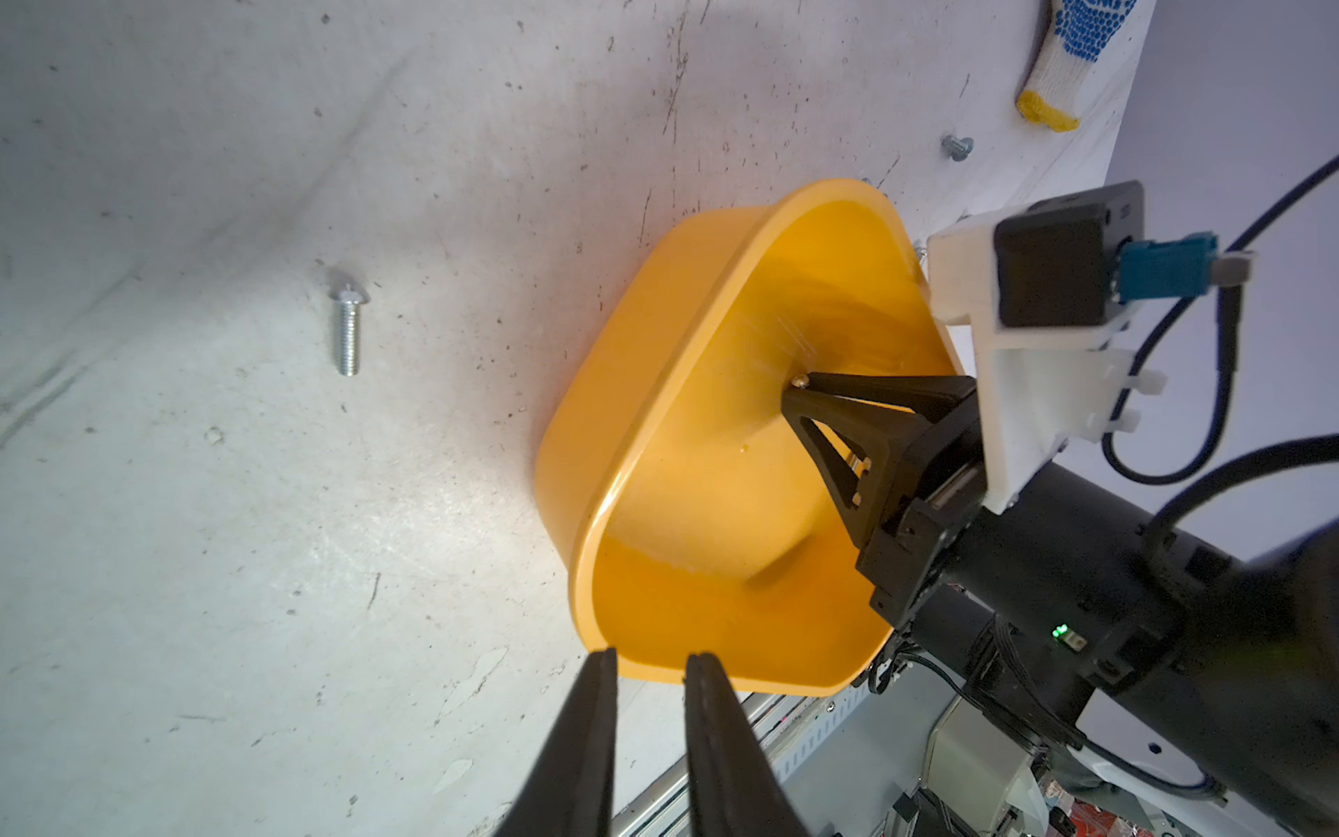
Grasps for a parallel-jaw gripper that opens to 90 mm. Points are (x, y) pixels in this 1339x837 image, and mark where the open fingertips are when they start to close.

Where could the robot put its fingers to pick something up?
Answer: [[243, 296], [428, 332]]

